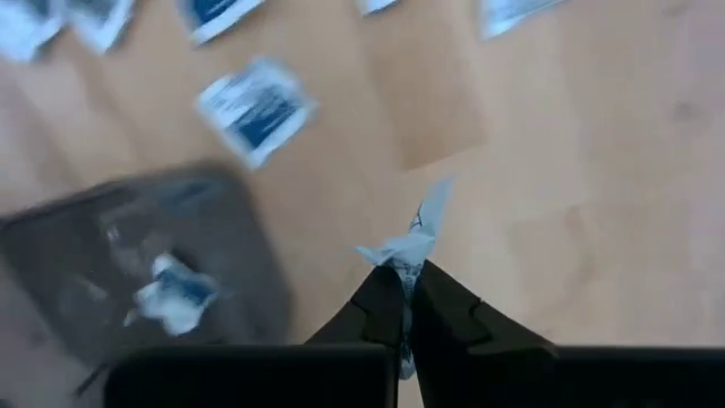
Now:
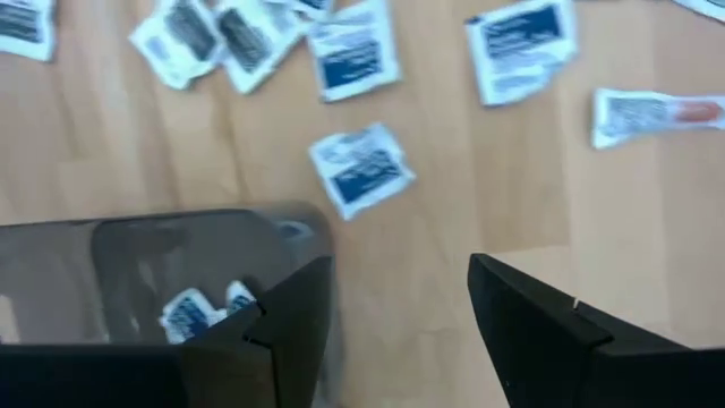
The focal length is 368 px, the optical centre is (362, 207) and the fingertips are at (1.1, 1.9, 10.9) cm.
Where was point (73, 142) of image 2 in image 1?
out of view
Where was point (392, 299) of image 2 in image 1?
[325, 237]
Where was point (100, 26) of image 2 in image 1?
out of view
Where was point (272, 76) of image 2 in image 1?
[132, 23]
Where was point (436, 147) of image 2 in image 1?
[330, 69]
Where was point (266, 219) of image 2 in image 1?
[171, 184]
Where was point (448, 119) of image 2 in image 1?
[333, 35]
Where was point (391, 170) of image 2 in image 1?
[290, 104]
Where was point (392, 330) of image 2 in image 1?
[333, 265]
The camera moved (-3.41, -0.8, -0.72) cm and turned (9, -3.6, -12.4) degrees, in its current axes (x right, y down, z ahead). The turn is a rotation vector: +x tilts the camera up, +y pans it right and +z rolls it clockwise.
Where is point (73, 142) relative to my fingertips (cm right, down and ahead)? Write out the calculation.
Same point in image 1: out of view, so can't triangulate
Estimated depth ≈ 24.8 cm
Right of the camera ≈ -19.8 cm
Down from the camera ≈ -4.5 cm
Offset = (right, down, depth) - fingertips = (-19.8, -4.5, 24.8) - (1.1, 1.9, 10.9) = (-20.9, -6.4, 13.9) cm
Would the fingertips close on that exact spot? no
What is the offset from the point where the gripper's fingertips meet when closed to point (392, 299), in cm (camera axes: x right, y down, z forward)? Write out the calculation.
Same point in image 1: (325, 237)
Lens distortion: small
Corrected for the turn = (325, 237) rotated by (-9, 3.6, 12.4) degrees = (336, 289)
Disparity in x = 336 - 392 = -56 px
Pixels from centre = 336 - 362 = -26 px
Depth = (focal length * move right - pixels from centre * move ahead) / disparity = (368 * (-3.41) - (-26) * (-0.72)) / (-56) = (-1254.88 - 18.72) / (-56) = -1273.6 / (-56) = 22.7 cm
Right of the camera = (x - centre x) * depth / focal length = (392 - 362) * 22.7 / 368 = 1.9 cm
Down from the camera = (y - centre y) * depth / focal length = (299 - 207) * 22.7 / 368 = 5.7 cm
Offset = (right, down, depth) - fingertips = (1.9, 5.7, 22.7) - (1.1, 1.9, 10.9) = (0.8, 3.8, 11.8) cm
Would the fingertips close on that exact spot? no
